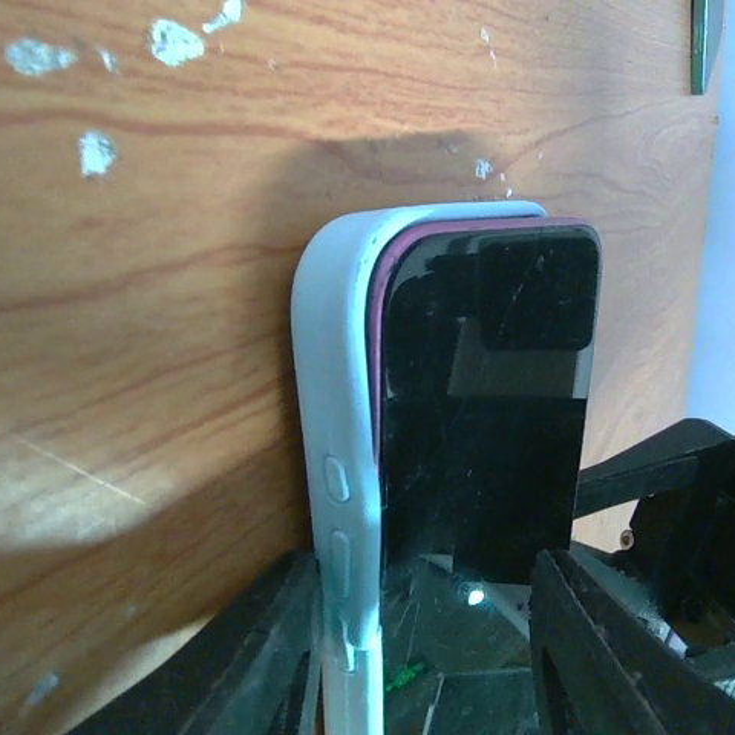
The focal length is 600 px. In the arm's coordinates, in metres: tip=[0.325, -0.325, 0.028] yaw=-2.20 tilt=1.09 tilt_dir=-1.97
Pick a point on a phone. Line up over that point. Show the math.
Phone: pixel (484, 414)
Going straight down, the gripper lands at: (421, 587)
Gap right in the image ~ 0.009 m
Gap up in the image ~ 0.026 m
Image right, in the arm's axes = (cos(yaw), sin(yaw)) = (cos(-2.20), sin(-2.20)) = (-0.589, -0.808)
Image up, in the arm's axes = (-sin(yaw), cos(yaw)) = (0.808, -0.589)
Move = gap right * image right + gap up * image up = 0.009 * (-0.589, -0.808) + 0.026 * (0.808, -0.589) = (0.016, -0.023) m
New position = tip + move = (0.325, -0.325) + (0.016, -0.023) = (0.341, -0.348) m
Length of the move = sqrt(0.016**2 + (-0.023)**2) = 0.028 m
Lined up before the move (within 0.02 m)? 0.028 >= 0.02, so no
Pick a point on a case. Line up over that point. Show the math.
Case: pixel (334, 460)
Going straight down, the gripper lands at: (421, 587)
Gap right in the image ~ -0.011 m
Gap up in the image ~ 0.024 m
Image right, in the arm's axes = (cos(yaw), sin(yaw)) = (cos(-2.20), sin(-2.20)) = (-0.589, -0.808)
Image up, in the arm's axes = (-sin(yaw), cos(yaw)) = (0.808, -0.589)
Move = gap right * image right + gap up * image up = -0.011 * (-0.589, -0.808) + 0.024 * (0.808, -0.589) = (0.026, -0.005) m
New position = tip + move = (0.325, -0.325) + (0.026, -0.005) = (0.351, -0.330) m
Length of the move = sqrt(0.026**2 + (-0.005)**2) = 0.026 m
Lined up before the move (within 0.02 m)? 0.026 >= 0.02, so no
